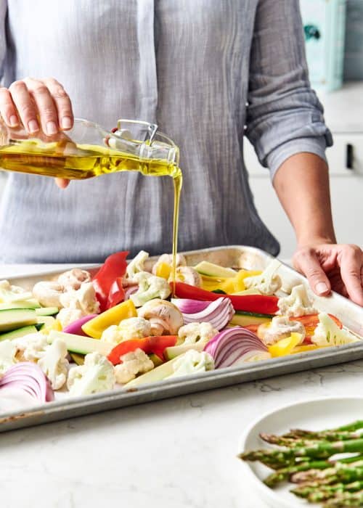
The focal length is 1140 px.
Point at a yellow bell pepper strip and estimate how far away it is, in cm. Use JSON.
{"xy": [227, 282], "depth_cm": 121.0}
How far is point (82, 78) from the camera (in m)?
1.296
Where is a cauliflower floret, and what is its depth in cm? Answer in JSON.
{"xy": [127, 330], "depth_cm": 102.4}
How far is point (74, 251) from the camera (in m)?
1.342
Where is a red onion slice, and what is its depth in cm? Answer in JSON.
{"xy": [234, 346], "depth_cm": 99.7}
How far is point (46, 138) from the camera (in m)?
1.057
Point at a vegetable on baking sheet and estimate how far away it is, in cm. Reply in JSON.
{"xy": [235, 300], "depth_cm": 113.0}
